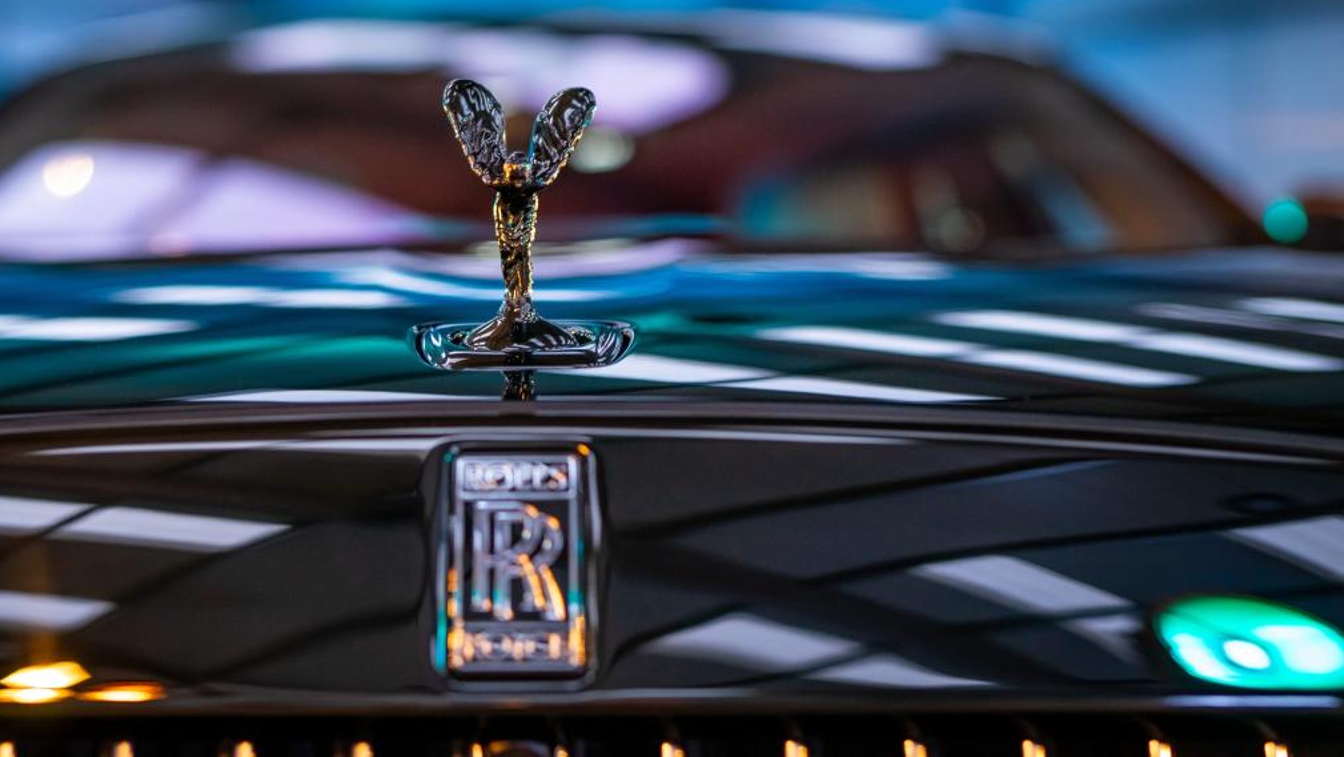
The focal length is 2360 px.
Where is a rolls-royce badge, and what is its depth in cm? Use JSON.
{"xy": [516, 565], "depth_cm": 65.5}
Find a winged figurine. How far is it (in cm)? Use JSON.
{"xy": [516, 197], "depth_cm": 75.4}
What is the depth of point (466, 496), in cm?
66.8
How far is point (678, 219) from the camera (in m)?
1.056
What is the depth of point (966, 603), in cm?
66.2
